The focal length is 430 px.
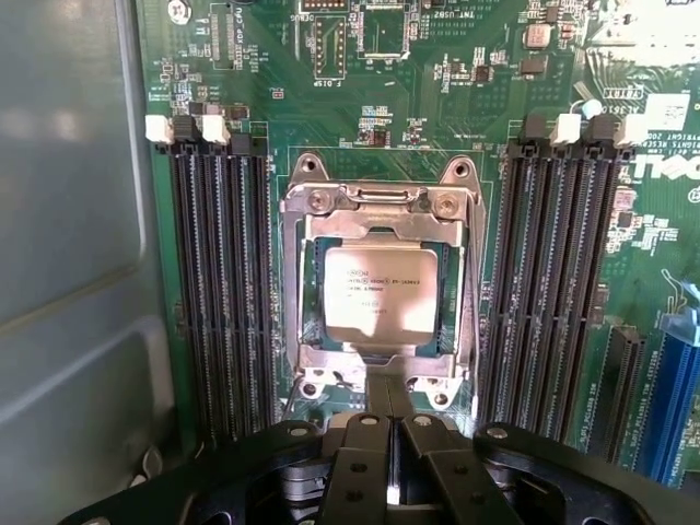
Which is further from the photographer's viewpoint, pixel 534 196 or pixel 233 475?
pixel 534 196

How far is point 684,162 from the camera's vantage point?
147mm

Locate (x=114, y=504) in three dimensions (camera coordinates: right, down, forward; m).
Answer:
(-0.042, 0.042, 0.075)

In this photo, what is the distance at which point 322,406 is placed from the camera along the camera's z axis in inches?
7.41

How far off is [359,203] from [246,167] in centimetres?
4.5

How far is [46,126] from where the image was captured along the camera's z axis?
11.9 centimetres

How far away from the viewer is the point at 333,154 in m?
0.159

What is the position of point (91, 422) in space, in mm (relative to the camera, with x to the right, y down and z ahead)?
(-90, 54, 148)

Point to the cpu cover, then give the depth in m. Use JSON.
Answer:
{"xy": [378, 210], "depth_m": 0.156}

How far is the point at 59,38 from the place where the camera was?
12.3cm

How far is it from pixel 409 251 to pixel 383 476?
89 millimetres

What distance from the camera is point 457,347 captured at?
0.170 metres

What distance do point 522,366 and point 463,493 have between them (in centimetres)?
10.6

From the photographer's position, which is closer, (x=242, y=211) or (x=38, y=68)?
(x=38, y=68)

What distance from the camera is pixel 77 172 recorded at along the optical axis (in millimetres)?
132

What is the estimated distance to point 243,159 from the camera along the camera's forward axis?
0.162 meters

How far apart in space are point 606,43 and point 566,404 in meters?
0.133

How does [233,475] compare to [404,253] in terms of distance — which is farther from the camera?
[404,253]
